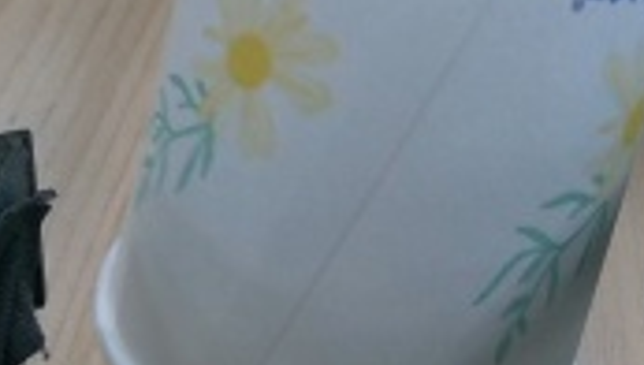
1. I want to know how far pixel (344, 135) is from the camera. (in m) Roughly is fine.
Depth: 0.09 metres.
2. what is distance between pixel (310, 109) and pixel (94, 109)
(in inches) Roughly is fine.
7 inches or so.
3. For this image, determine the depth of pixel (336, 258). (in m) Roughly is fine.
About 0.09 metres from the camera.
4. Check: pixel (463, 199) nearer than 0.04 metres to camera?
no
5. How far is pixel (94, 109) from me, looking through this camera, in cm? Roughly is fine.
Maybe 24 centimetres.
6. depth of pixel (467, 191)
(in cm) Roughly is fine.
Depth: 9 centimetres.
